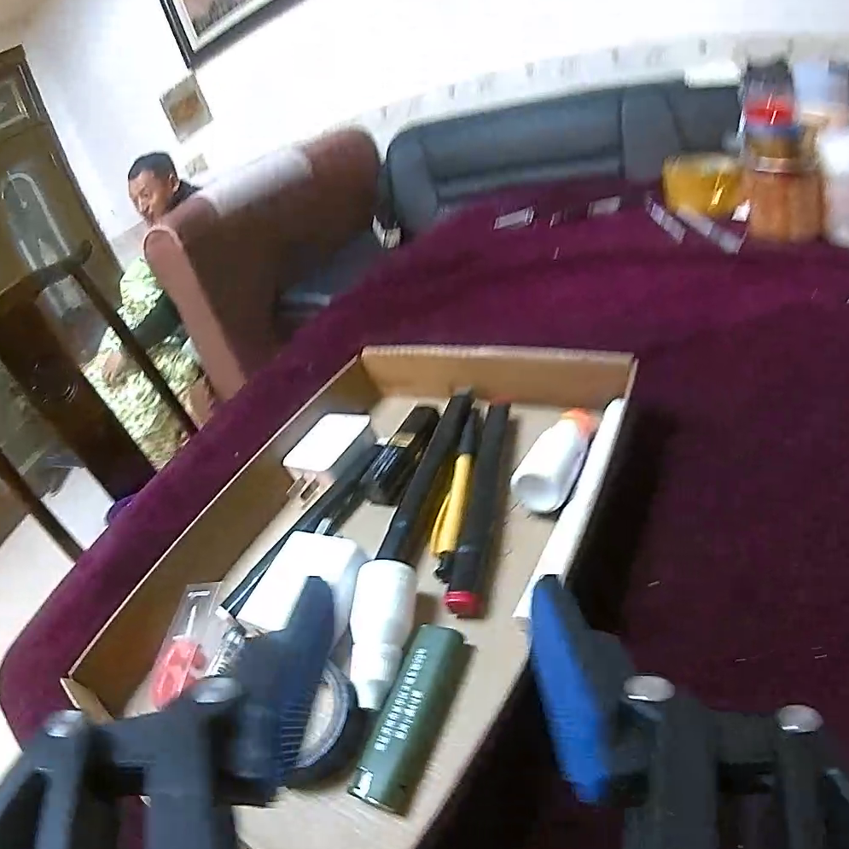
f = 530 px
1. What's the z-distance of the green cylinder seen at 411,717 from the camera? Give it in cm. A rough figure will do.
18 cm
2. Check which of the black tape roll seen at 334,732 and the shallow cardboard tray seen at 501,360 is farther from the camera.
the shallow cardboard tray
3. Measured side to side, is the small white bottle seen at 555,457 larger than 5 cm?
no
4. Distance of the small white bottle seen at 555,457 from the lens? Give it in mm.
246 mm
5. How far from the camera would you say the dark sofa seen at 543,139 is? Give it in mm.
1330 mm
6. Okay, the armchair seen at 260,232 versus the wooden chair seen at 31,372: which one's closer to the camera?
the wooden chair
